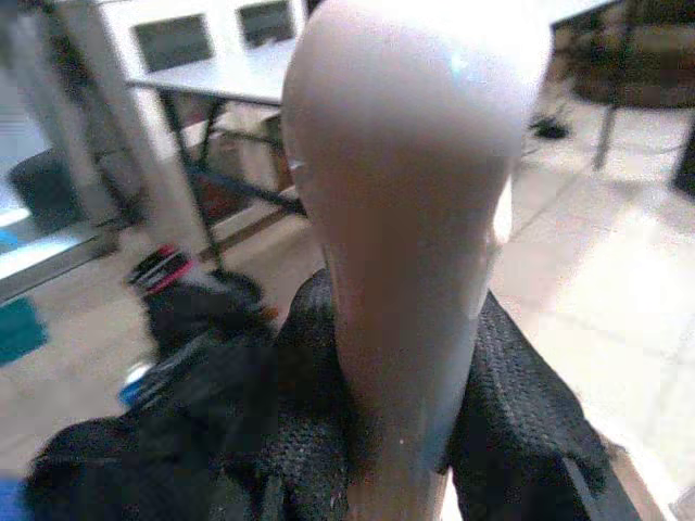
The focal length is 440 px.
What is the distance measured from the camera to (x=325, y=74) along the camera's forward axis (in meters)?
0.061

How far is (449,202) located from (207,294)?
3.059ft

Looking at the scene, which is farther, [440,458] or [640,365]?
[640,365]

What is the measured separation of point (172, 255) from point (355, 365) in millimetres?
965

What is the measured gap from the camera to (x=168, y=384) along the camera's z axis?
0.825m

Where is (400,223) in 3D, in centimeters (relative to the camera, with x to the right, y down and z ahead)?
(0.7, -0.6, 6.4)

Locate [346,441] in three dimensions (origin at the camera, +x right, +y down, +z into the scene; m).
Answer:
(-0.001, 0.027, 0.066)

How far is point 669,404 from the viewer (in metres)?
0.898

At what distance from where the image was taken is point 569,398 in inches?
2.40

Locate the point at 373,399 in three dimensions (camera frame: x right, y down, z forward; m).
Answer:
(0.003, 0.019, 0.062)

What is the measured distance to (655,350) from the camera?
100.7 centimetres

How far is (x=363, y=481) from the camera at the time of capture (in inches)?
2.89

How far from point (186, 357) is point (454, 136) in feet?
2.916

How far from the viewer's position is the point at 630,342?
3.395 ft

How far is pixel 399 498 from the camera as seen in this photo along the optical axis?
0.076 metres

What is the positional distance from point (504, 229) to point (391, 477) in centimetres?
4.4

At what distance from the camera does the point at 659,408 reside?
0.893m

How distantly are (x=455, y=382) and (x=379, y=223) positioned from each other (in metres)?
0.025

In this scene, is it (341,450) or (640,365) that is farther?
(640,365)

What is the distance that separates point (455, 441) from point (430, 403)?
1.2 cm
